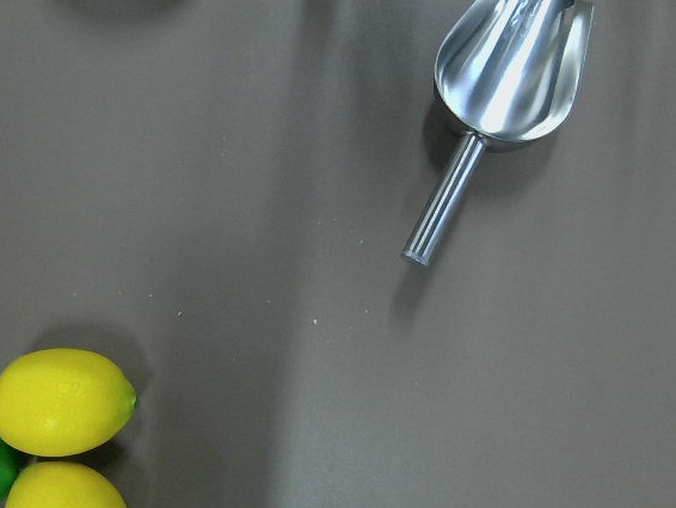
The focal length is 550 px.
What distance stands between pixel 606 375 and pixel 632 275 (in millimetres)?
75

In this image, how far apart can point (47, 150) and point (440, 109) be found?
0.948 ft

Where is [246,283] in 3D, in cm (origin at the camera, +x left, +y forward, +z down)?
(6.6, 40.1, 2.2)

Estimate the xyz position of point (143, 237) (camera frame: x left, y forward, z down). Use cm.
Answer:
(14.2, 40.4, -1.2)

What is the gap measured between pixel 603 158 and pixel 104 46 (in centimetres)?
38.3

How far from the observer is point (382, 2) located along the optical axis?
0.417 meters

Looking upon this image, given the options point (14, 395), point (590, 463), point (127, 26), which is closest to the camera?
point (14, 395)

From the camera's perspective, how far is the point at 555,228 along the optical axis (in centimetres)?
40.2

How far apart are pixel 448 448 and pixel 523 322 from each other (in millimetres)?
104

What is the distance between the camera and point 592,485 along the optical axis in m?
0.388

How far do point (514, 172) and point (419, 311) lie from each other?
0.405 feet

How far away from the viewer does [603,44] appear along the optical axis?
0.413 m

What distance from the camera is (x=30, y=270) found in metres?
0.403

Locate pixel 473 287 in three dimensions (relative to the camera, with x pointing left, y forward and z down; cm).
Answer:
(-9.8, 39.9, 2.4)

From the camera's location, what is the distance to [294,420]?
39.3 centimetres

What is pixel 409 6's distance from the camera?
0.417 m

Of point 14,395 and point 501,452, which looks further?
point 501,452

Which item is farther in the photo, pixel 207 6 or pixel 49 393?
pixel 207 6

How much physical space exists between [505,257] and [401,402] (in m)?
0.128

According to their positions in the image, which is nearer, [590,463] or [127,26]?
[590,463]

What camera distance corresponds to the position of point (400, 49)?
0.414 meters

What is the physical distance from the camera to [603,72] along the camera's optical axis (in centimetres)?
41.1

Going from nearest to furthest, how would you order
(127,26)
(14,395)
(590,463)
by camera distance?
1. (14,395)
2. (590,463)
3. (127,26)
